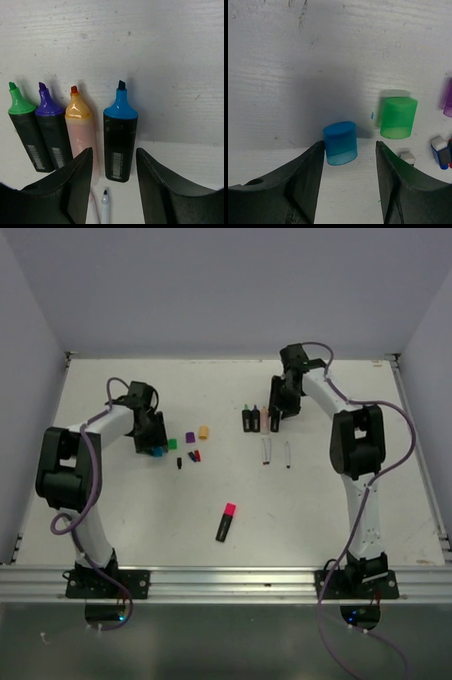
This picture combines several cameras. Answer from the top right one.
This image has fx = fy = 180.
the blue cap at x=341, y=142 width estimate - 2.5 cm
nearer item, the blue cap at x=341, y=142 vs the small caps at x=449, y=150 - the blue cap
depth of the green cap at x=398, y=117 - 13.7 cm
